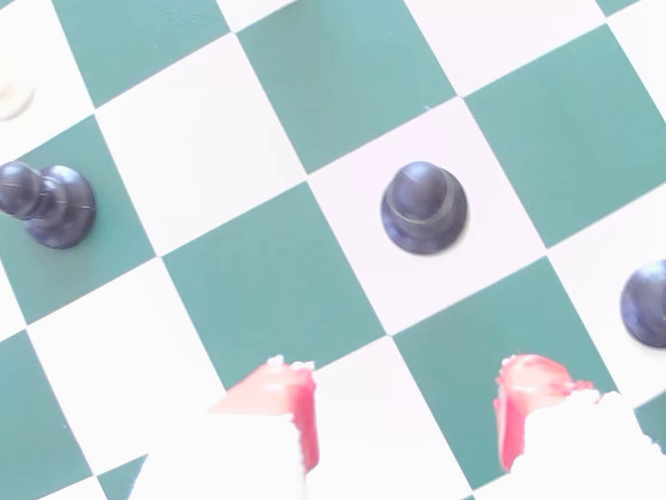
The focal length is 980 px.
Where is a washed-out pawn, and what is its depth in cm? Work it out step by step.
Position in the image: (426, 209)
Edges: (404, 249), (444, 169)
Span in pixels = √((444 − 404)² + (249 − 169)²) = 89 px
Physical span ≈ 1.9 cm
Distance = focal length × physical span ÷ span in pixels = 980 × 1.9 ÷ 89 = 20.9 cm
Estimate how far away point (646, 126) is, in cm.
20.6
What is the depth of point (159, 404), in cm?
20.0
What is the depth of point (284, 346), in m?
0.20
